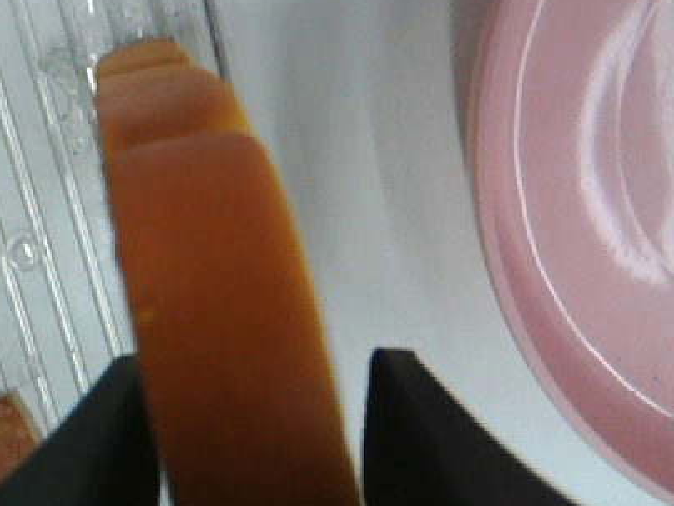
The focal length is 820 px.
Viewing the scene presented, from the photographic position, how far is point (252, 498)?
0.268 ft

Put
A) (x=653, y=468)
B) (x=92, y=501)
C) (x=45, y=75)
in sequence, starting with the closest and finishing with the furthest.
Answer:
(x=92, y=501)
(x=45, y=75)
(x=653, y=468)

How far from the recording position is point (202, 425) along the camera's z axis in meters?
0.08

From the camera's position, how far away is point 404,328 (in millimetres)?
226

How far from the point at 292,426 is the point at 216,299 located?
0.01 m

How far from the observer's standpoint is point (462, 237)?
220 millimetres

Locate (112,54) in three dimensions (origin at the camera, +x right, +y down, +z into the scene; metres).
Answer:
(-0.054, -0.048, 0.192)

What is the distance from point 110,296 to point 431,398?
13.2cm

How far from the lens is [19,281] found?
0.695ft

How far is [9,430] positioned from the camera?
219 mm

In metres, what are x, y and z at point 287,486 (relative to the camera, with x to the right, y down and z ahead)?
(-0.005, 0.023, 0.082)

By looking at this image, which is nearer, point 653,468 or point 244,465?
point 244,465

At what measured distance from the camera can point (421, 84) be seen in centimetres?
20.6

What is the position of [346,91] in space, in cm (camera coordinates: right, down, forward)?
(0.2, -4.1, 20.5)

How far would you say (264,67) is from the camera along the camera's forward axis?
0.660 feet

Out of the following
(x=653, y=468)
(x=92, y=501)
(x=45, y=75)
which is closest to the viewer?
(x=92, y=501)

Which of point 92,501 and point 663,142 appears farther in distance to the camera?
point 663,142

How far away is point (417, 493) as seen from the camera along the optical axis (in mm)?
94

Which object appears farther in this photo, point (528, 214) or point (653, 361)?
point (653, 361)

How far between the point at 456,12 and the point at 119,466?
147mm

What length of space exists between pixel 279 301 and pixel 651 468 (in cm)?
16.3

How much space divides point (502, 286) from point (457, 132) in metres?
0.04

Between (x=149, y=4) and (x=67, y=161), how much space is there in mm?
45
